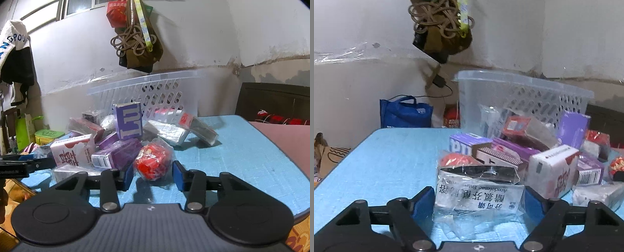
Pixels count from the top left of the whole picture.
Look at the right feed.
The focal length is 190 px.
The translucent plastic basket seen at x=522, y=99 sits 306 mm from the camera.
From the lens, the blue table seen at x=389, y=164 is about 241 mm away.
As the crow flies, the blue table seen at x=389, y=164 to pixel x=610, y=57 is 1317 mm.
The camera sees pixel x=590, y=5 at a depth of 945 mm.
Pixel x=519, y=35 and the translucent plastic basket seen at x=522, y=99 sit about 1176 mm from each other.
